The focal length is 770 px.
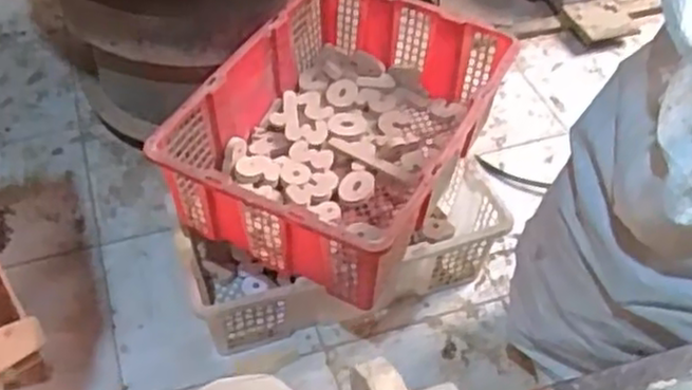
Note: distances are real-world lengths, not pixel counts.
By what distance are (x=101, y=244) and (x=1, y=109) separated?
1.446 ft

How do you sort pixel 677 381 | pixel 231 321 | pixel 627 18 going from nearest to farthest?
pixel 677 381 → pixel 231 321 → pixel 627 18

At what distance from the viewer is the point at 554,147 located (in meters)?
1.450

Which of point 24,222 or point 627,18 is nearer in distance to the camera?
point 24,222

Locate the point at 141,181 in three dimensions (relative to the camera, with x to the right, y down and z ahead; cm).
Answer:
(-37.0, -2.5, 137.6)

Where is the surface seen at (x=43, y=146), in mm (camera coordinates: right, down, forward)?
(-571, -92, 1437)

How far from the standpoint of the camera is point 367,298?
0.943 m

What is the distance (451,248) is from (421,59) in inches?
12.82

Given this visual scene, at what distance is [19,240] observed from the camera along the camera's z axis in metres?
1.285

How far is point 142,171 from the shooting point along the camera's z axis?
1.379 m

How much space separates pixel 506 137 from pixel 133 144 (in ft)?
2.323

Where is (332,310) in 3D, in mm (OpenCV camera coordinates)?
(-22, 179, 1199)

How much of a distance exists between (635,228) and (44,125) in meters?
1.137

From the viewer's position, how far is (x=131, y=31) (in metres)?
1.185

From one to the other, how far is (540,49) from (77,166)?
38.45 inches

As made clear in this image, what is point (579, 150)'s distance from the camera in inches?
35.55

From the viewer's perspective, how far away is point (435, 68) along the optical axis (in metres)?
1.241

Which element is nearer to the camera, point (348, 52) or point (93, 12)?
point (93, 12)

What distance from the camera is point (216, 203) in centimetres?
104.9

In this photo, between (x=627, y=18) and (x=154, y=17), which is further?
(x=627, y=18)

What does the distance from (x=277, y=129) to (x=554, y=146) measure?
561mm

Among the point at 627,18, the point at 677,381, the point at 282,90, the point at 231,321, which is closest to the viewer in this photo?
the point at 677,381

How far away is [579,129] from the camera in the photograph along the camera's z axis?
90.1cm
